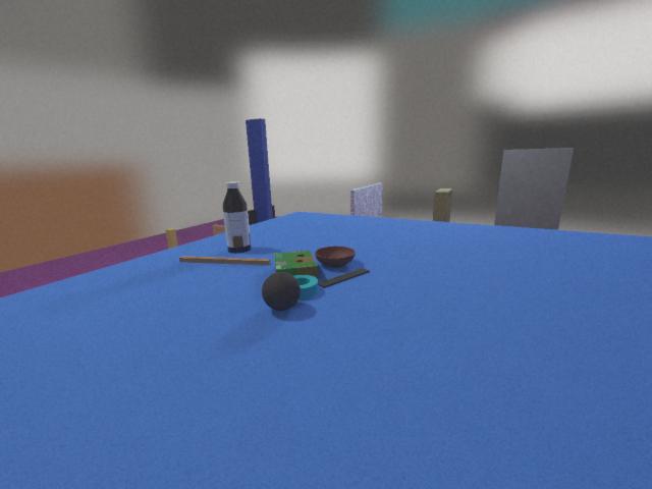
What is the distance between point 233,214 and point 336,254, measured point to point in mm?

257 mm.

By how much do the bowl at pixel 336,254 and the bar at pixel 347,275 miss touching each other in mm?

24 mm.

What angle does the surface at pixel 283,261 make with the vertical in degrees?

90°.

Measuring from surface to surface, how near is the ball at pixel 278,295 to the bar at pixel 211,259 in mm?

174 mm.

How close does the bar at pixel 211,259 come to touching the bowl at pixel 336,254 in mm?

99 mm.

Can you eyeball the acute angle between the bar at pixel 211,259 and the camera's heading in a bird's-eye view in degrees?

79°.

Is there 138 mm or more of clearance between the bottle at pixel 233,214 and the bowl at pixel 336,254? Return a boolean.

True

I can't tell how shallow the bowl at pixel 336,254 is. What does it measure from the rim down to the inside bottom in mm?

26 mm.

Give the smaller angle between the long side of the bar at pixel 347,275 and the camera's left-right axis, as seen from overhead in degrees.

39°.

